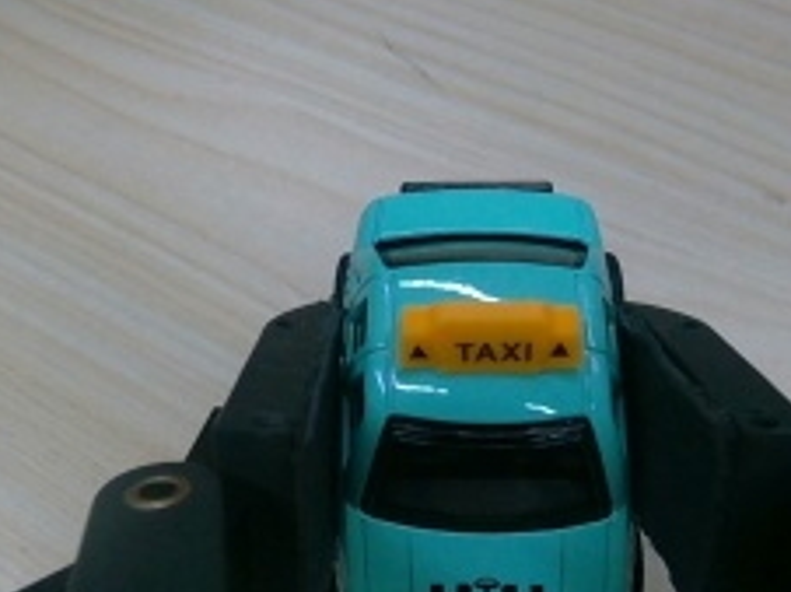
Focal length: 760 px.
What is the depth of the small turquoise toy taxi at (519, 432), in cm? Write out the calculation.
Physical size ~ 3.0 cm
Endpoints: (344, 432), (621, 432)
Size in the image = 621 - 344 = 277 px
Depth = focal length * physical size / size in the image = 760 * 3.0 / 277 = 8.2 cm
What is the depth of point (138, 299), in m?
0.161
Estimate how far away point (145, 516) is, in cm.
6.3
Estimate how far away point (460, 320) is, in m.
0.082
